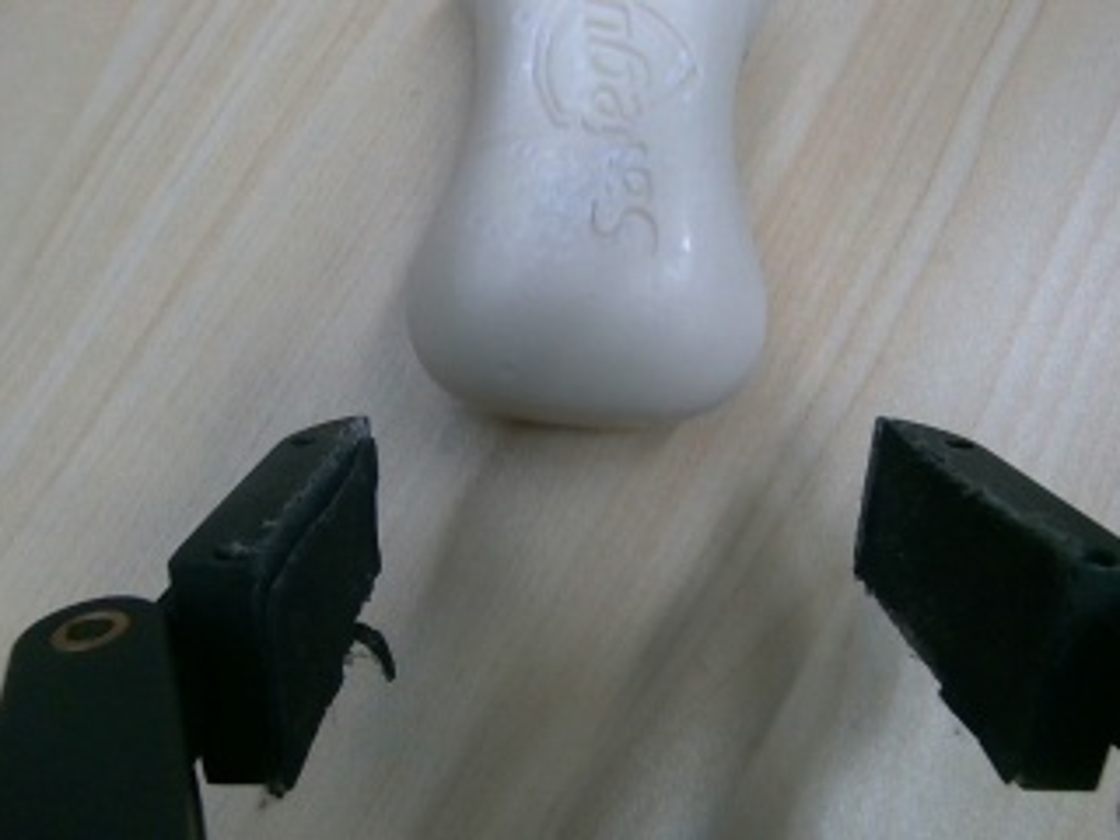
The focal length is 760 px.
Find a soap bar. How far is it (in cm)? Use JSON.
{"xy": [586, 281], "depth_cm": 9.9}
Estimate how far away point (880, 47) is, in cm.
13.6
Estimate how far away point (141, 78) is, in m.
0.14
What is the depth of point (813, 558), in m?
0.12
